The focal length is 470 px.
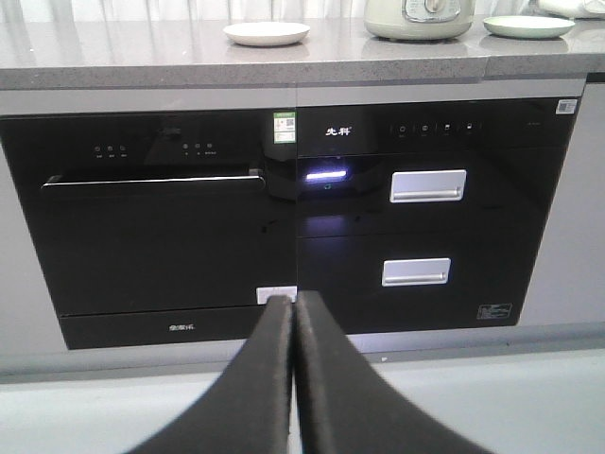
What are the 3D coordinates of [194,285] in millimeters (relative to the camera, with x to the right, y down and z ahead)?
(-229, 184, 1128)

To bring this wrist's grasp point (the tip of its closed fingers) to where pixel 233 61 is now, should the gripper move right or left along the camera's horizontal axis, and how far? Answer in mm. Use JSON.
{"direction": "left", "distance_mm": 108}

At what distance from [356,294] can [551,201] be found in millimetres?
497

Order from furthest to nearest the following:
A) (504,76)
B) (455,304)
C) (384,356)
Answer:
(384,356) > (455,304) > (504,76)

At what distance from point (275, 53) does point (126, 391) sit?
3.017ft

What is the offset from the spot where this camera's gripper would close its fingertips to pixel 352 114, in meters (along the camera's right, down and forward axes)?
(0.124, -0.218, 0.833)

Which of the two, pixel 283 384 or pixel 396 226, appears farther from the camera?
pixel 396 226

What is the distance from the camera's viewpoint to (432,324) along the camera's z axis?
1.25m

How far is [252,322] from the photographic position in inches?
47.26

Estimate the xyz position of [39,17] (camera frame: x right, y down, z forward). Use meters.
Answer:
(-0.742, -0.564, 1.408)

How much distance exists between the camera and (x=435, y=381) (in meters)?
1.25

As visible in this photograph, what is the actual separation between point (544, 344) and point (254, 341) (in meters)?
1.46

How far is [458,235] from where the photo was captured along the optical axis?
3.656 ft

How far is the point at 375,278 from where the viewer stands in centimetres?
116.3

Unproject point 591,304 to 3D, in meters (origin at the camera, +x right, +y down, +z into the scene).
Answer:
(0.789, 0.252, 1.249)

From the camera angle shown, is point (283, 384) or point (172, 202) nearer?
point (283, 384)

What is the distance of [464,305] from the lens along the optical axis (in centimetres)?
122.6

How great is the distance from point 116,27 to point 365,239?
880 mm

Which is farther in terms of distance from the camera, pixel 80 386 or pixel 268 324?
pixel 80 386

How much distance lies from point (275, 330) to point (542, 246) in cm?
121.4

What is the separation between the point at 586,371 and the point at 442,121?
828mm

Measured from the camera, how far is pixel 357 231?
1091 millimetres

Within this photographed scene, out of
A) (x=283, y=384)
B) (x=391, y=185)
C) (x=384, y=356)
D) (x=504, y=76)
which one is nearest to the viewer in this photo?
(x=283, y=384)

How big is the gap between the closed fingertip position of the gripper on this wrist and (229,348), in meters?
1.19

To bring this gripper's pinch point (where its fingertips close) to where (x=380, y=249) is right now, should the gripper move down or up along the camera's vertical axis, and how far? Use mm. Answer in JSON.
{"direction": "down", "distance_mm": 68}

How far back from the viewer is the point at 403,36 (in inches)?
40.00

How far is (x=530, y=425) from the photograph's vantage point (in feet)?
3.71
